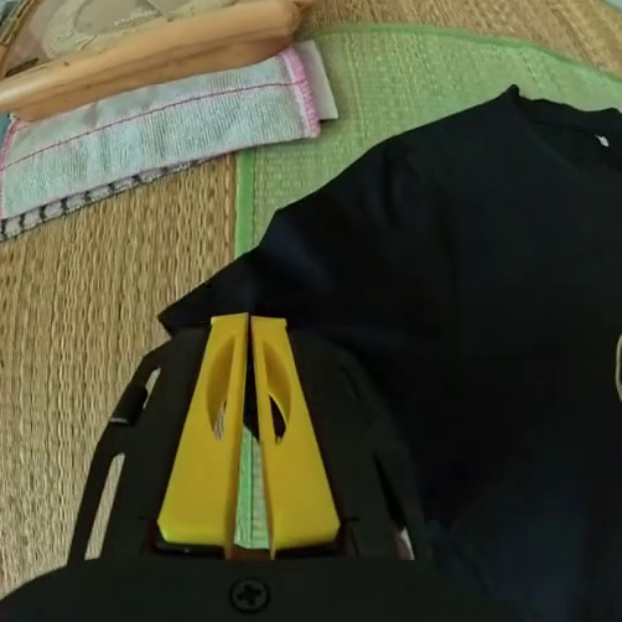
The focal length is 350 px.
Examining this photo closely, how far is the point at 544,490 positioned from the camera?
0.946 ft

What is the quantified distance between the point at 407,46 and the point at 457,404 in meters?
0.461

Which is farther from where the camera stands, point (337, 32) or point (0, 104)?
point (337, 32)

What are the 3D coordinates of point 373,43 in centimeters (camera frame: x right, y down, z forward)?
(10.0, -36.7, 40.5)

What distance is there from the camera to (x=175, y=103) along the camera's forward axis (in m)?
0.344

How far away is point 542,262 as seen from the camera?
33.6 cm

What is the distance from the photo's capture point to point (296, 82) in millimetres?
354

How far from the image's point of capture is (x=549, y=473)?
29.3cm

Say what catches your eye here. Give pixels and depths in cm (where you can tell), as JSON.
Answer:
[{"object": "wooden framed board", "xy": [146, 6]}, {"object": "straw-coloured band", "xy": [84, 372]}, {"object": "green woven mat", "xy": [394, 87], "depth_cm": 38.9}, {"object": "folded pale cloth", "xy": [146, 136], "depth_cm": 33.6}, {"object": "black t-shirt", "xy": [518, 347], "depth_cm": 31.7}]

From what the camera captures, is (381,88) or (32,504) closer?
(32,504)

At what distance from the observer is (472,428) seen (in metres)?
0.298

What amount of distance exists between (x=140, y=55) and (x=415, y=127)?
0.324 metres

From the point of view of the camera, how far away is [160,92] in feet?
1.164

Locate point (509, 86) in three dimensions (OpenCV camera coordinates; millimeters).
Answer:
(291, -313, 397)

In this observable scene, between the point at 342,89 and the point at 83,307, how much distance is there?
0.397 m

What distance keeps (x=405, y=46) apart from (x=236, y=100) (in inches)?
10.36

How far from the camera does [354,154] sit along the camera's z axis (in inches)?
14.40
